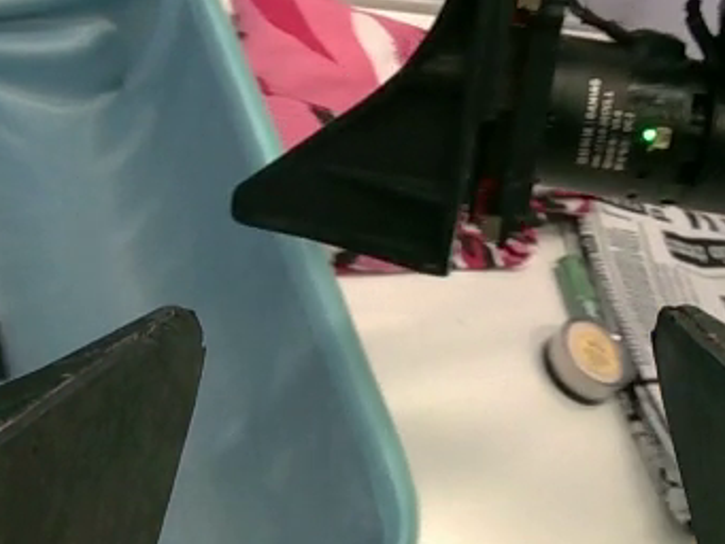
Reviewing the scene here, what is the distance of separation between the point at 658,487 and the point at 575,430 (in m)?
0.07

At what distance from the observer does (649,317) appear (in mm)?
645

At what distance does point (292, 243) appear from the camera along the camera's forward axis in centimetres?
42.2

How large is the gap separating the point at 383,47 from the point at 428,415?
0.31 metres

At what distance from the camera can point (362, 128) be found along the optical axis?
0.27 meters

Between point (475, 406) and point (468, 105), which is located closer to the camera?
point (468, 105)

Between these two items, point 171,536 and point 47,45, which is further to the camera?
point 47,45

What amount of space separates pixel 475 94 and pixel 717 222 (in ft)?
1.98

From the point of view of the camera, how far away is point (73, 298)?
0.47 metres

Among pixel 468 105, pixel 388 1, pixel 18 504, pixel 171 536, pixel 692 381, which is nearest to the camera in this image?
pixel 18 504

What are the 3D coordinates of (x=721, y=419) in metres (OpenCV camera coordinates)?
(0.049, 0.020, 0.110)

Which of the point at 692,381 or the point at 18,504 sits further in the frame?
the point at 692,381

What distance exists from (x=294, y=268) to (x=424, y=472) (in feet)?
0.56

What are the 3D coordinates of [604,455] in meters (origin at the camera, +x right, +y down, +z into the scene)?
(0.171, 0.129, 0.577)

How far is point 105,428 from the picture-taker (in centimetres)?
11.7

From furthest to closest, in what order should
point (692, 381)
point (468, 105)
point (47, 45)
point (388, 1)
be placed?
point (388, 1) → point (47, 45) → point (468, 105) → point (692, 381)

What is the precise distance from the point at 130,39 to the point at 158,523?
1.538ft

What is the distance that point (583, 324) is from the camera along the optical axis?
23.97 inches

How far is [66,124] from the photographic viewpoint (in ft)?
1.76

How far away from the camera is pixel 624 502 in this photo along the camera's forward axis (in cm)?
55.8

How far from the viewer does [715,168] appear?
0.866ft

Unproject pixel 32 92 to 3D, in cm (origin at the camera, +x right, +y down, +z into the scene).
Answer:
(-20.1, -11.1, 52.9)

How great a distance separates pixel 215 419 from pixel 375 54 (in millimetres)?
346
